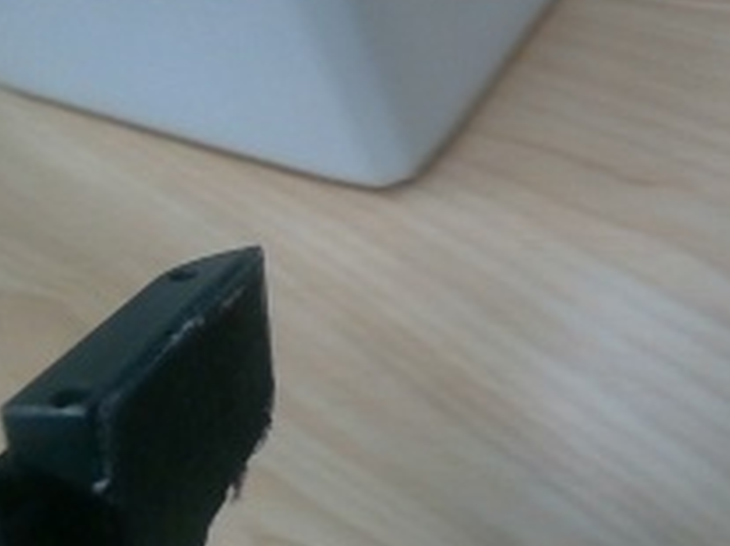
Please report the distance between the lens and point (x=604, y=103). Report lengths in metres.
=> roughly 0.222 metres
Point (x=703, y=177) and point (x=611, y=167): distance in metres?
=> roughly 0.025 metres
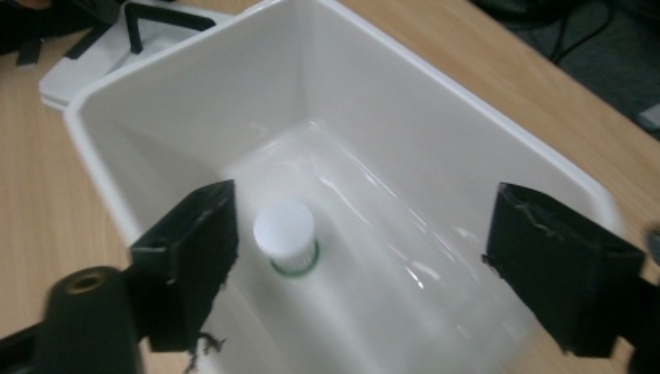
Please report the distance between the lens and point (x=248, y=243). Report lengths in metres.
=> roughly 0.276 metres
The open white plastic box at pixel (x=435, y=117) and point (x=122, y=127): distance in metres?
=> roughly 0.194 metres
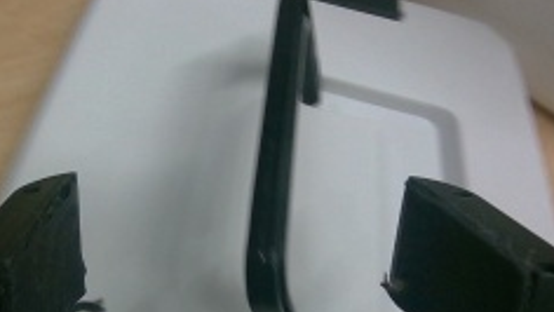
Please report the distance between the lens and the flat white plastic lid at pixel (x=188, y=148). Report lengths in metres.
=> roughly 0.161 metres
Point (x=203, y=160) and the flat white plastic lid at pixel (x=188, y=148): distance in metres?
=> roughly 0.006 metres
